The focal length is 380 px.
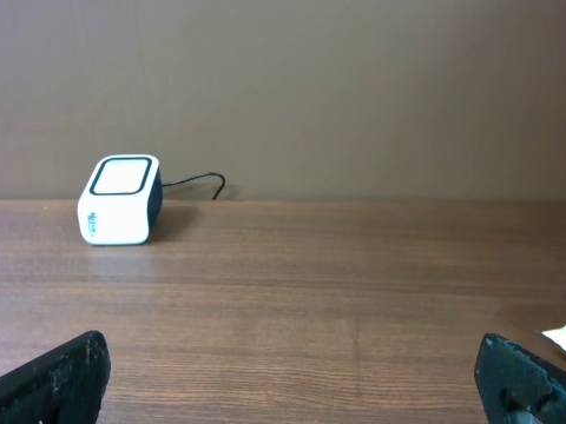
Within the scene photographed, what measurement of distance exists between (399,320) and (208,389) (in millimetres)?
189

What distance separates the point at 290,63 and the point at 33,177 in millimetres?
470

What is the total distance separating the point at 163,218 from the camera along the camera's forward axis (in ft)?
1.90

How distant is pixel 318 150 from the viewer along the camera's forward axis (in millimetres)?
611

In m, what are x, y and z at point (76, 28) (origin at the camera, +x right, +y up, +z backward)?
(-0.294, 0.261, -0.546)

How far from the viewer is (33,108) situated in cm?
59.9

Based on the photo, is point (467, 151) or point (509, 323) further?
point (467, 151)

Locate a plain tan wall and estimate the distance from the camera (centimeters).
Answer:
(390, 94), 56.9 centimeters

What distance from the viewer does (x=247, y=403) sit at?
29.2 centimetres

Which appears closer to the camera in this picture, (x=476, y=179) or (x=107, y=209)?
(x=107, y=209)

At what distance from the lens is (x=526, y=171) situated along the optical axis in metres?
0.61

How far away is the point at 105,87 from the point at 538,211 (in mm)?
698

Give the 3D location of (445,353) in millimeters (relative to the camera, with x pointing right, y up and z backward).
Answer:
(143, -125, -333)

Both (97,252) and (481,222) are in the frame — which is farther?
(481,222)

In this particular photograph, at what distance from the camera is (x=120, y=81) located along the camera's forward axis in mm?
577

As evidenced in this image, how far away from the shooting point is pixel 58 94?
23.17 inches

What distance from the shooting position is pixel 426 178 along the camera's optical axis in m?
0.62

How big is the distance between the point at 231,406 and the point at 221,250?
0.23 m
